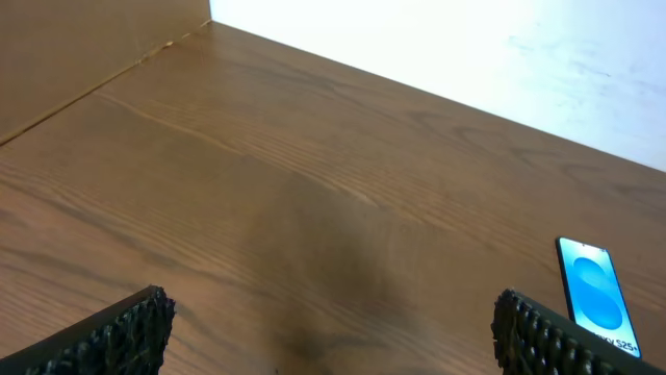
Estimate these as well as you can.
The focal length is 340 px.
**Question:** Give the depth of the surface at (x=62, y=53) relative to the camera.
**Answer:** approx. 19.8 in

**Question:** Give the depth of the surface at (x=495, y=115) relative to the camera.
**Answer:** approx. 27.4 in

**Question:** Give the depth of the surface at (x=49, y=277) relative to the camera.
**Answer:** approx. 14.1 in

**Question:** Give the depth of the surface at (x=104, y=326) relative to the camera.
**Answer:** approx. 2.7 in

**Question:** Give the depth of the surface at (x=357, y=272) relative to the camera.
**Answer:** approx. 16.4 in

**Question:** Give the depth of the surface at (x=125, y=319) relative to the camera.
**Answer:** approx. 3.0 in

